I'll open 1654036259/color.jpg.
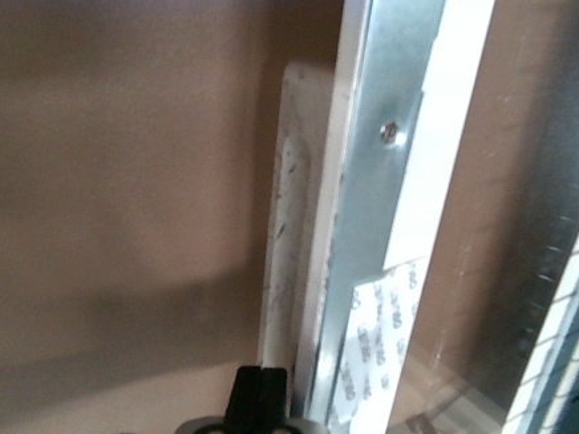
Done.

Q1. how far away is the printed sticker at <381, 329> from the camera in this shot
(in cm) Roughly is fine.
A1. That's 14 cm.

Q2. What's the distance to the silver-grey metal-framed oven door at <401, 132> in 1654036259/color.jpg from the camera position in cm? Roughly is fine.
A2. Maybe 12 cm.

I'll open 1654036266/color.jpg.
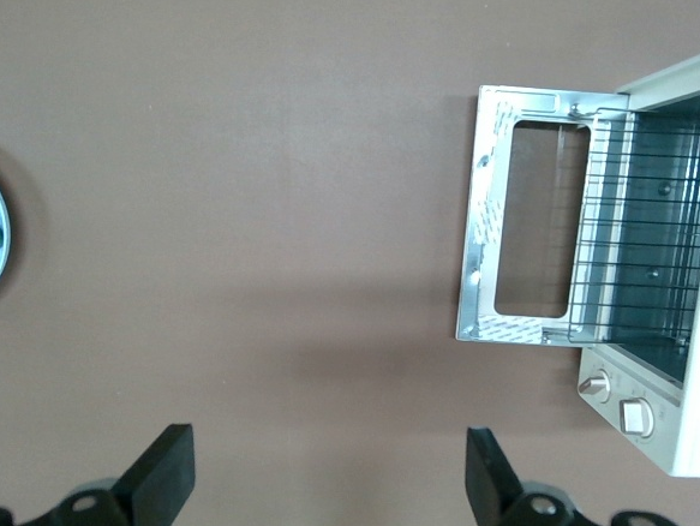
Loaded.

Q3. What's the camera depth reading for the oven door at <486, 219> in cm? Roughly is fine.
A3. That's 54 cm.

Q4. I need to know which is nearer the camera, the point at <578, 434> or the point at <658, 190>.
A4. Should be the point at <658, 190>.

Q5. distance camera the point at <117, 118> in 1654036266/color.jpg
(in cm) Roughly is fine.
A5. The depth is 54 cm.

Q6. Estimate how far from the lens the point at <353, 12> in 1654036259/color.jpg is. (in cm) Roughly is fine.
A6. It's 10 cm away.

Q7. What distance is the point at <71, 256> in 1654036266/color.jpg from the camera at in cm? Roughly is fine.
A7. 56 cm.

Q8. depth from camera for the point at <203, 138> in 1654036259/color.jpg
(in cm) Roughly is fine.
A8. That's 15 cm.

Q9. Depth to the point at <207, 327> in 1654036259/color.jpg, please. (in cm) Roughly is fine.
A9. Around 18 cm.

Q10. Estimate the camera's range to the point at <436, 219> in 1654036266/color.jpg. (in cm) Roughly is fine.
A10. The camera is 56 cm from the point at <436, 219> in 1654036266/color.jpg.

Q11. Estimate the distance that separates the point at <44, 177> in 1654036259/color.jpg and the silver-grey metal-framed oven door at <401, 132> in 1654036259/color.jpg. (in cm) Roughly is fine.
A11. Approximately 9 cm.

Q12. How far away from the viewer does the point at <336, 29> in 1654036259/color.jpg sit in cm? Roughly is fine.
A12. It's about 15 cm away.

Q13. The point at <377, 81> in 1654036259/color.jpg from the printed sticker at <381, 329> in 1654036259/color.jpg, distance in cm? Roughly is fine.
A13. It comes to 7 cm.

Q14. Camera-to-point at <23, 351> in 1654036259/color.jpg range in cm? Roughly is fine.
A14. It's about 15 cm away.

